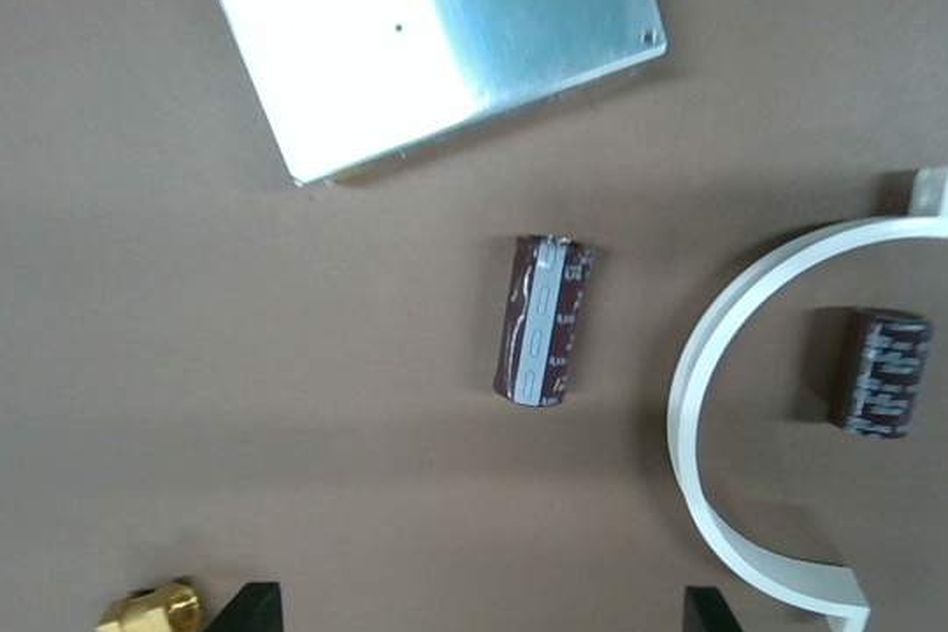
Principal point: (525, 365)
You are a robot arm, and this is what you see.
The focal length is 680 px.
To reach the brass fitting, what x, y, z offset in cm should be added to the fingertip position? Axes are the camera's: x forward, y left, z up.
13.5, 15.6, -4.9
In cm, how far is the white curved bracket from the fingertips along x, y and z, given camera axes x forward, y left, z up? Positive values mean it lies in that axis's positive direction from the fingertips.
9.4, -7.8, 5.8
